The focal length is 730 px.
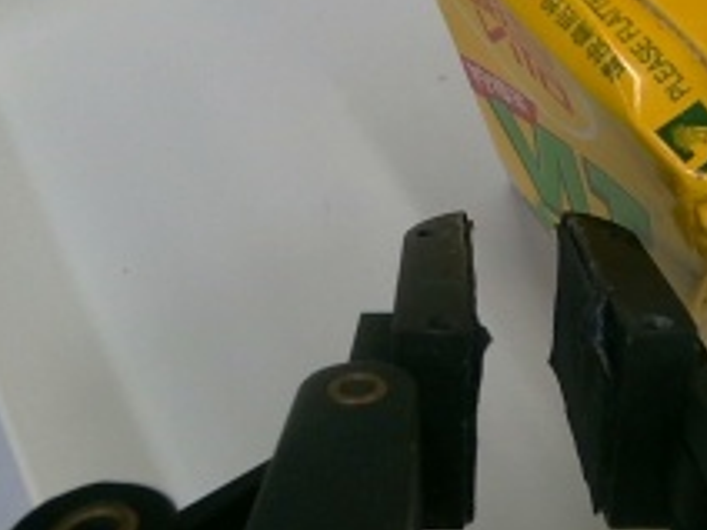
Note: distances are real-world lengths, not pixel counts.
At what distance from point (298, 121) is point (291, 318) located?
2.31 inches

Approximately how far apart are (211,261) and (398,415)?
0.507ft

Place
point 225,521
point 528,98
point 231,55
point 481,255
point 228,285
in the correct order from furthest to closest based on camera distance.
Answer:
point 231,55, point 228,285, point 481,255, point 528,98, point 225,521

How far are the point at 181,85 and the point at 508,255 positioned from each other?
120 millimetres

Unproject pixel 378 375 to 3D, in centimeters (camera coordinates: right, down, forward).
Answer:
(0.3, 1.1, 7.5)

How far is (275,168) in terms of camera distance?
0.711 ft

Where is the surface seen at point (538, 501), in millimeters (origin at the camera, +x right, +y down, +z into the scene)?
(43, 56, 166)

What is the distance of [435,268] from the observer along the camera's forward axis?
9.1cm

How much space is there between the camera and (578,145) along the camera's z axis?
0.273 ft

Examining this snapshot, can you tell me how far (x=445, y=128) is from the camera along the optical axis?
199 millimetres

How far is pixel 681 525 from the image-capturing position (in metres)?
0.072

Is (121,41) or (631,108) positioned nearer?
(631,108)

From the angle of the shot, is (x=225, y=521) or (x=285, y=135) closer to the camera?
(x=225, y=521)

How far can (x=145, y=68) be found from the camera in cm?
24.5

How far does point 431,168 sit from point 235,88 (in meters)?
0.071

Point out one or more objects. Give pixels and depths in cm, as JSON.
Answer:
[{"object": "yellow drink carton", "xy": [668, 55], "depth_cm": 7.7}]

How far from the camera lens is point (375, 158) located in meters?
0.205

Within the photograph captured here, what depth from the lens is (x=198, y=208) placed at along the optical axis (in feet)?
0.732
